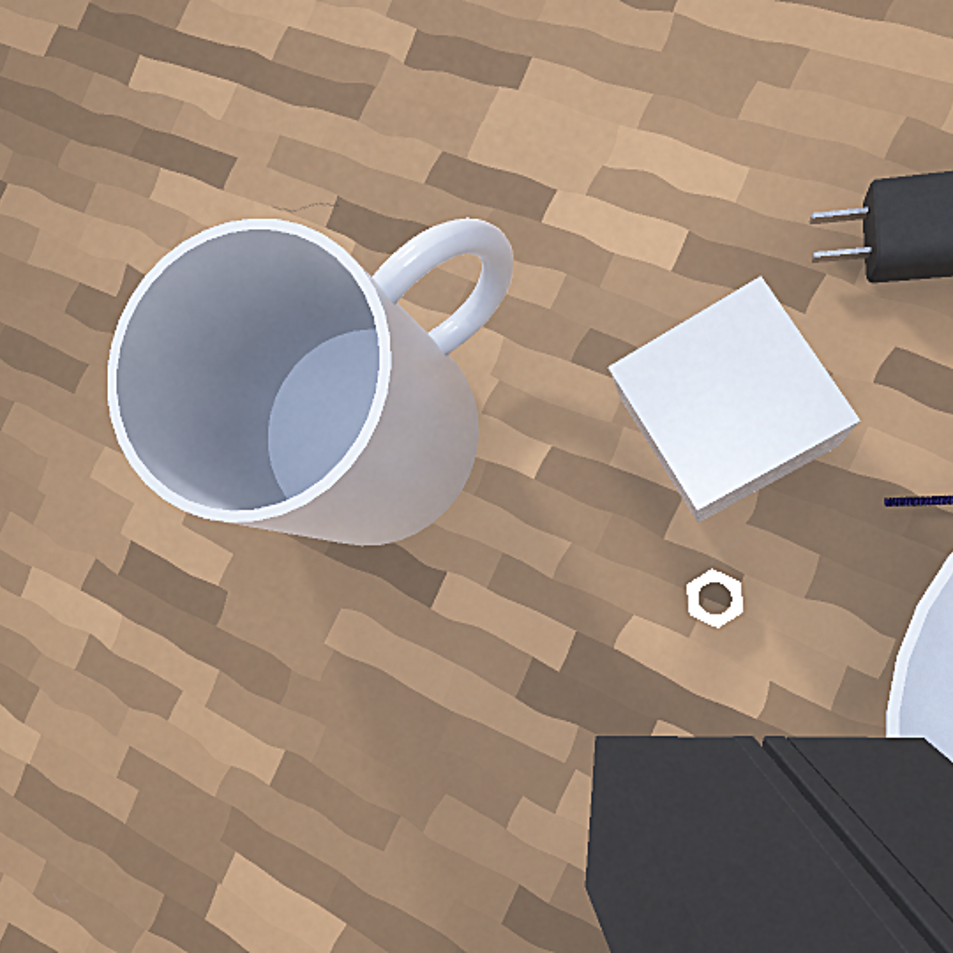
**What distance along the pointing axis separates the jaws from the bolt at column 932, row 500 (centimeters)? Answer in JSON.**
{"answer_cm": 22.3}

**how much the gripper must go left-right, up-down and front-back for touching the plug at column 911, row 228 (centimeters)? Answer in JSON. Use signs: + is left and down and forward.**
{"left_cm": -13.4, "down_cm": -5.4, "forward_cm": 23.2}

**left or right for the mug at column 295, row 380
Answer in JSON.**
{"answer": "left"}

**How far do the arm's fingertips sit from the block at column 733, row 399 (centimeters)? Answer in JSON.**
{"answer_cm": 22.3}

